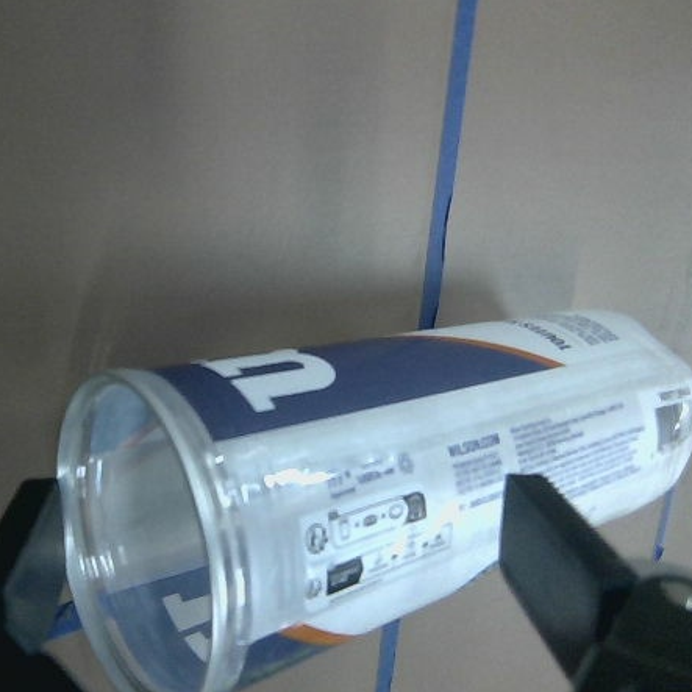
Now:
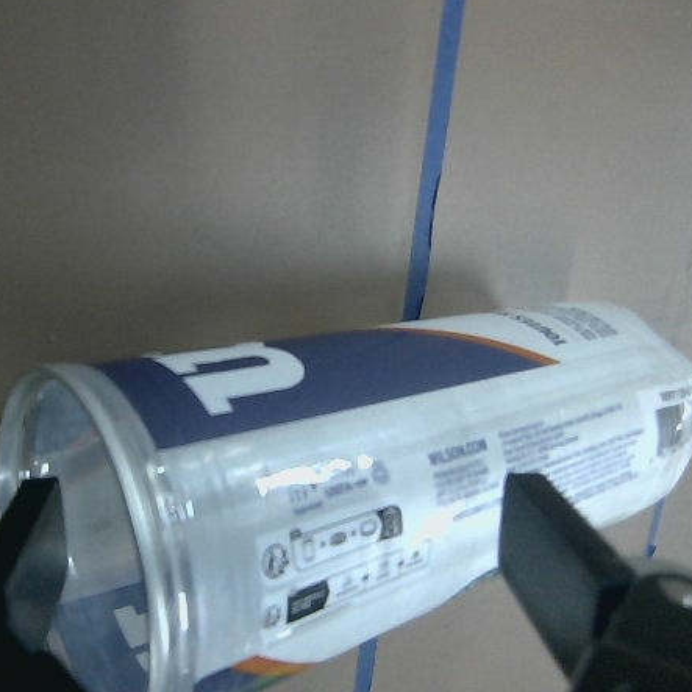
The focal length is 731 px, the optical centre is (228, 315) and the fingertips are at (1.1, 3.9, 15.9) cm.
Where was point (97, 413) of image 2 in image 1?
[161, 410]
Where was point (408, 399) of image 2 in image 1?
[428, 398]
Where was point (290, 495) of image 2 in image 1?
[327, 481]
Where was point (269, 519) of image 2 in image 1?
[310, 502]
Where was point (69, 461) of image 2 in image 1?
[122, 458]
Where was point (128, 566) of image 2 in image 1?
[176, 554]
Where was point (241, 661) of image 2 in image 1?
[288, 627]
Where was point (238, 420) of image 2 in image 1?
[280, 417]
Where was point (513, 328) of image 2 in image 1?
[521, 335]
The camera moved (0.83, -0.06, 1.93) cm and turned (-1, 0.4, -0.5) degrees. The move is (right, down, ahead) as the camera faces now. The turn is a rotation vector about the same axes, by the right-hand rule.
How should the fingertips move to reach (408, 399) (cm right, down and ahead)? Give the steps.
Match in image 1: (428, 398)
Lens distortion: small
Corrected for the turn = (428, 398) rotated by (1, -0.4, 0.5) degrees = (421, 387)
Shift in x = 421 - 408 = 13 px
Pixels from centre = 421 - 228 = 193 px
Depth = (focal length * move right - pixels from centre * move ahead) / shift = (731 * 0.83 - 193 * 1.93) / 13 = (606.73 - 372.49) / 13 = 234.24 / 13 = 18.0 cm
Right of the camera = (x - centre x) * depth / focal length = (408 - 228) * 18.0 / 731 = 4.4 cm
Down from the camera = (y - centre y) * depth / focal length = (399 - 315) * 18.0 / 731 = 2.1 cm
From the fingertips = (right, down, depth) - fingertips = (4.4, 2.1, 18.0) - (1.1, 3.9, 15.9) = (3.3, -1.8, 2.1) cm
Would closing now pinch that exact spot? no
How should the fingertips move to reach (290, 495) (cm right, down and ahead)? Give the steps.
Match in image 1: (327, 481)
Lens distortion: small
Corrected for the turn = (327, 481) rotated by (1, -0.4, 0.5) degrees = (320, 468)
Shift in x = 320 - 290 = 30 px
Pixels from centre = 320 - 228 = 92 px
Depth = (focal length * move right - pixels from centre * move ahead) / shift = (731 * 0.83 - 92 * 1.93) / 30 = (606.73 - 177.56) / 30 = 429.17 / 30 = 14.3 cm
Right of the camera = (x - centre x) * depth / focal length = (290 - 228) * 14.3 / 731 = 1.2 cm
Down from the camera = (y - centre y) * depth / focal length = (495 - 315) * 14.3 / 731 = 3.5 cm
From the fingertips = (right, down, depth) - fingertips = (1.2, 3.5, 14.3) - (1.1, 3.9, 15.9) = (0.1, -0.4, -1.6) cm
Would closing now pinch that exact spot? yes
